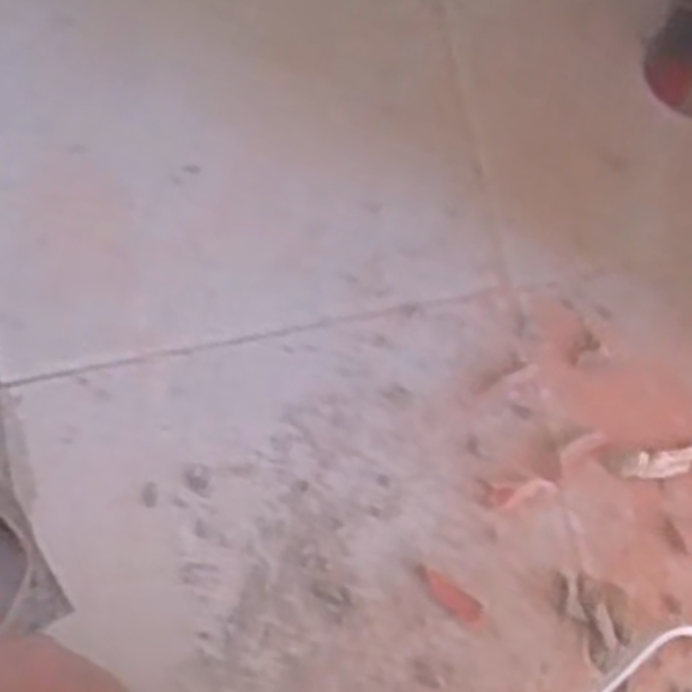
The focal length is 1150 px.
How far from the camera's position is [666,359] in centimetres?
67.0

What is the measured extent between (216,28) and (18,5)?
0.402ft

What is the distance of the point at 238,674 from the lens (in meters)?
0.593

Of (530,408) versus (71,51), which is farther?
(71,51)

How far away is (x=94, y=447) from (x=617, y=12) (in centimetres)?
41.9

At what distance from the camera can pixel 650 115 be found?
72.3 centimetres

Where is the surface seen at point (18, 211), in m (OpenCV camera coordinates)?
(-0.192, -0.078, 0.679)

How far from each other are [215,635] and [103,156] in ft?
0.954

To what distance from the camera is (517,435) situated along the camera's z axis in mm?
645

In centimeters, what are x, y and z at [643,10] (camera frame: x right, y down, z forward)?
(18.2, -20.3, 75.1)

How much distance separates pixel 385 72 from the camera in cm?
73.0

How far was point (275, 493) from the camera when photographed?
24.75 inches

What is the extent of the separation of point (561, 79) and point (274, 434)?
11.28 inches

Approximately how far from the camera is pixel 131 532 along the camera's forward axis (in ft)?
2.019

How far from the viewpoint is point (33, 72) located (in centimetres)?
71.1

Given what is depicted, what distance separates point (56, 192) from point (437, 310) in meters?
0.233

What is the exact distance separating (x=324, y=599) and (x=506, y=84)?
337 mm

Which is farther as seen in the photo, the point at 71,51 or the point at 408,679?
the point at 71,51

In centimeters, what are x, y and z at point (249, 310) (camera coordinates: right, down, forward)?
(-5.6, -2.0, 66.2)

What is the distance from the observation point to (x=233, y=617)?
603 mm
